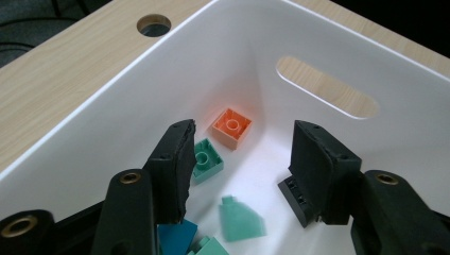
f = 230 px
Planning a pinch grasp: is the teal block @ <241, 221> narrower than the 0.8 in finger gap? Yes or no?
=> no
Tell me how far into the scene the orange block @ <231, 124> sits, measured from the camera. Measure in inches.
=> 9.7
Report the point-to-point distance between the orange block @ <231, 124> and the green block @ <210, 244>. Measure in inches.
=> 4.6
